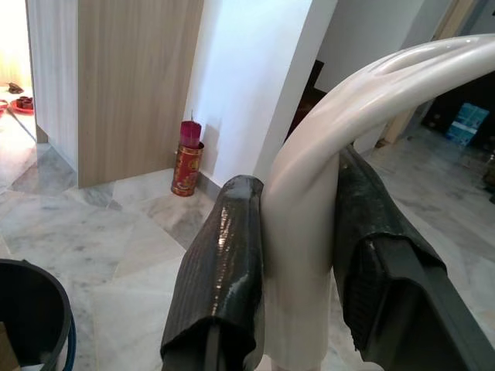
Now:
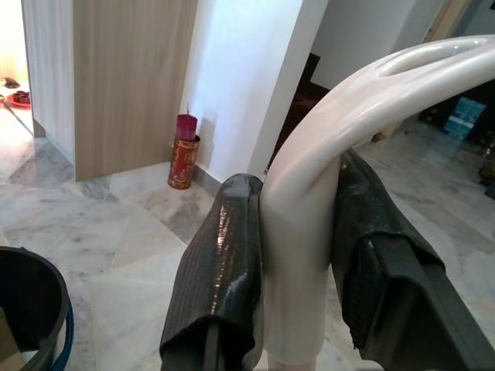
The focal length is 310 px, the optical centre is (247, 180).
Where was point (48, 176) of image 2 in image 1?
[50, 183]
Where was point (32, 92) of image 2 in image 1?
[36, 98]
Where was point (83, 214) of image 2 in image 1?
[86, 222]
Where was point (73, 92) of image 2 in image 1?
[77, 98]
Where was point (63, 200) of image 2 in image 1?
[65, 208]
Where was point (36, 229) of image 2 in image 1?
[38, 237]
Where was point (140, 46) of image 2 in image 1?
[144, 53]
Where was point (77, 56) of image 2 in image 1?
[82, 63]
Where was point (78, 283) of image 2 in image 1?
[80, 294]
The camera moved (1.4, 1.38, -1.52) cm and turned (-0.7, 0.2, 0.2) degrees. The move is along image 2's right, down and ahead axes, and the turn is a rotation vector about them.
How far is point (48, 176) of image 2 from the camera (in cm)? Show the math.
In image 1: (50, 183)
Lens distortion: small
Without the rotation = (50, 183) rotated by (0.7, -0.2, -0.2) degrees = (48, 180)
Parallax in y = 180 - 176 = 4 px, too small to triangulate
Depth by eye: about 116.6 cm
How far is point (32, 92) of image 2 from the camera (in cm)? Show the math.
In image 1: (36, 98)
Lens distortion: small
Without the rotation = (36, 98) rotated by (0.7, -0.2, -0.2) degrees = (33, 94)
Parallax in y = 94 - 92 = 2 px, too small to triangulate
Depth by eye: about 125.7 cm
